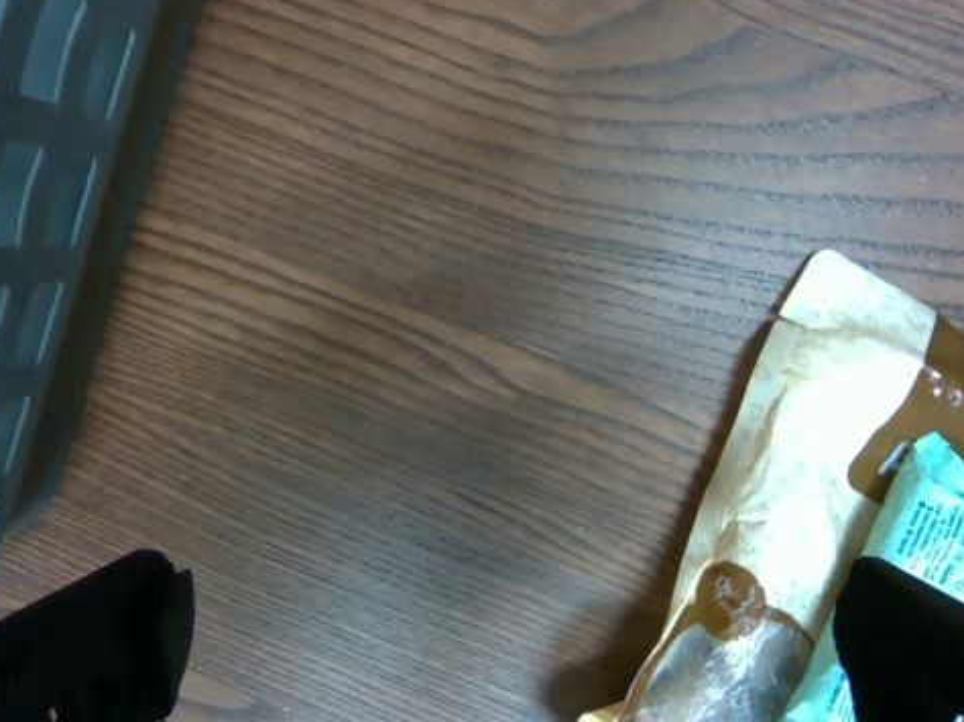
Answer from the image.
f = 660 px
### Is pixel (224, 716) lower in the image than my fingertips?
Yes.

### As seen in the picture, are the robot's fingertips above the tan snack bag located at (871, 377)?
No.

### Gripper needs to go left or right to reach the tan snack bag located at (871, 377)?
Right, as far as I can tell.

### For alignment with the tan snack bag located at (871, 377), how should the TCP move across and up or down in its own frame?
The gripper should go 116 mm right and 23 mm down.

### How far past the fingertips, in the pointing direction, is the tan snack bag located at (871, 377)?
The tan snack bag located at (871, 377): 110 mm.

